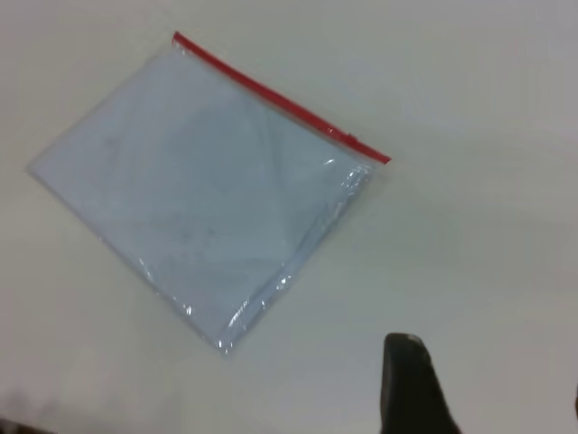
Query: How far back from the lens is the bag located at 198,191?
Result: The camera is 21.7 inches from the bag located at 198,191.
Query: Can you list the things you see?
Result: A clear plastic zip bag with a red edge, a pale tabletop, and a black gripper finger.
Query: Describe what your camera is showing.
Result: A flat, see-through plastic bag with a red zip strip lies at an angle on a whitish surface, with a dark gripper finger poking in at the bottom of the view.
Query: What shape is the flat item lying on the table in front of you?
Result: Roughly rectangular
